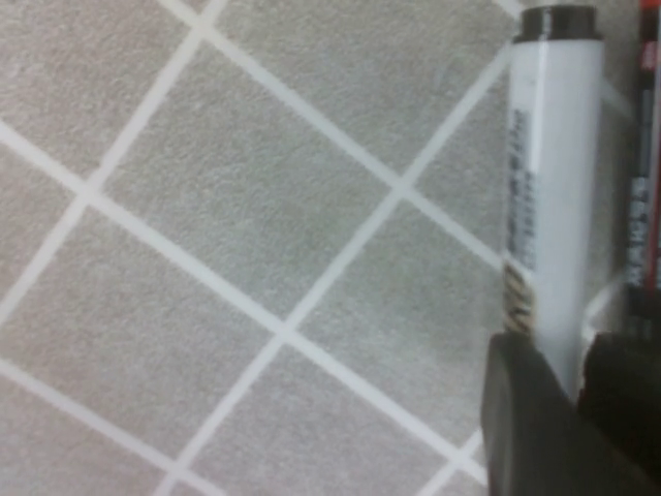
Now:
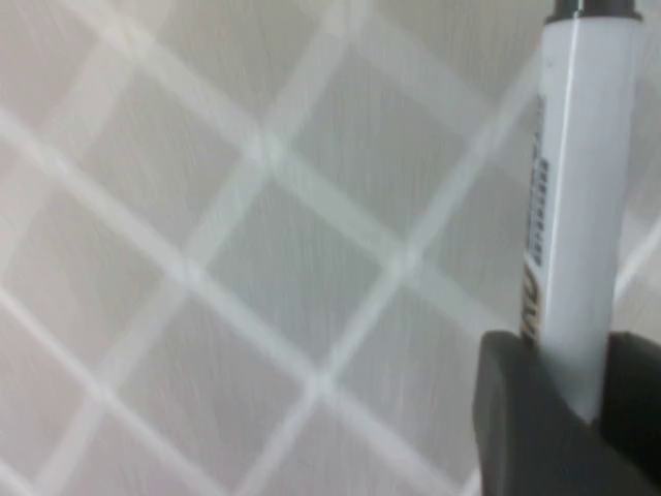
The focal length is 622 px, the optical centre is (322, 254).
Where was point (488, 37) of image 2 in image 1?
out of view
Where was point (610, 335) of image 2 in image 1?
on the gripper
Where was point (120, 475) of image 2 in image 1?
out of view
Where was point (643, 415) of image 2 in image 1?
on the gripper
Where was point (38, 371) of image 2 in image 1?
out of view
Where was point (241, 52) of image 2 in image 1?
out of view
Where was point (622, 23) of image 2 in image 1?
moved
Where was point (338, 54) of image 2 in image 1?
out of view
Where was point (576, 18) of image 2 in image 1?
moved
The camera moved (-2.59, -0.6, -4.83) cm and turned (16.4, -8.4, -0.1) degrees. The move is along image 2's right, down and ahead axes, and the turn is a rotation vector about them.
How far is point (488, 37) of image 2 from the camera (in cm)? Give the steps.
Match in image 1: out of view, so can't triangulate
Depth ≈ 17.4 cm
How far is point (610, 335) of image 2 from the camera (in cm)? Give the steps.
Match in image 1: it moves with the camera, so can't triangulate
Depth ≈ 10.6 cm
